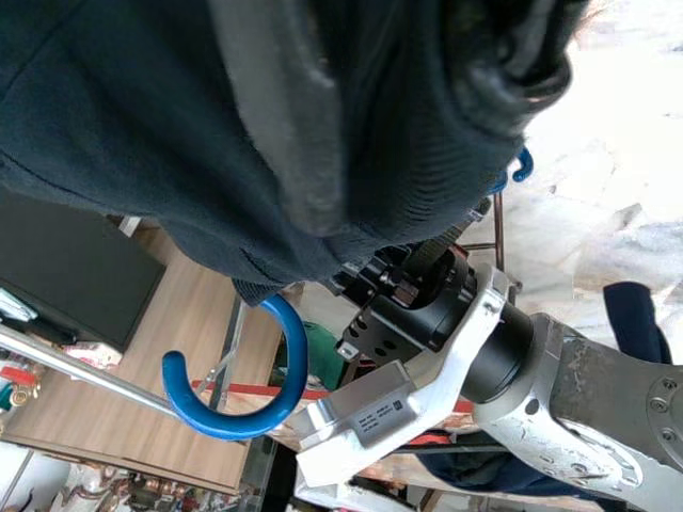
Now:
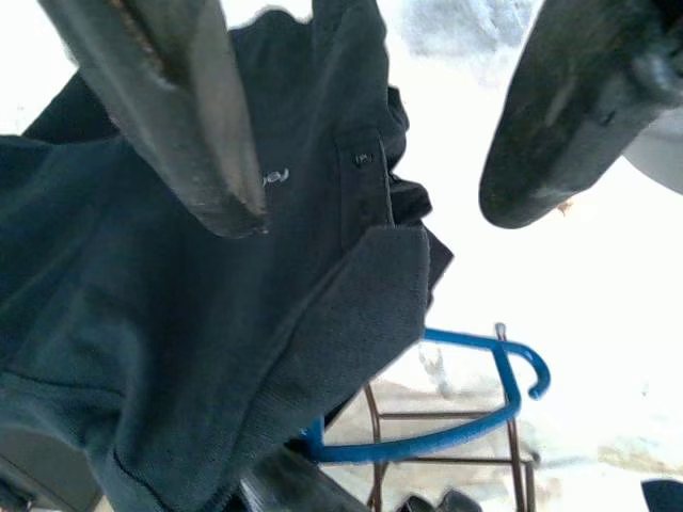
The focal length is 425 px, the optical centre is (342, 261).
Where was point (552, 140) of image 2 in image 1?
on the gripper
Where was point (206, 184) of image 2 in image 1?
on the gripper
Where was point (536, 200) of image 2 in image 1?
on the gripper
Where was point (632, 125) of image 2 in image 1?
on the gripper
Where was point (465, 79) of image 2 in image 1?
out of view
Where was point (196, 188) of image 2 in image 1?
on the gripper
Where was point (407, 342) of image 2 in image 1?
moved
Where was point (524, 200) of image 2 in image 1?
on the gripper
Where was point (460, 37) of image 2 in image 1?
out of view
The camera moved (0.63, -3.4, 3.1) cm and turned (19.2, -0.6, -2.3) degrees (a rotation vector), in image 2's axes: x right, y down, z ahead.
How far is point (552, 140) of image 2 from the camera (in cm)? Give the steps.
Match in image 1: it moves with the camera, so can't triangulate
Depth by eye ≈ 6.7 cm
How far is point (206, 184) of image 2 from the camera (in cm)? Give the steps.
Match in image 1: it moves with the camera, so can't triangulate
Depth by eye ≈ 7.0 cm
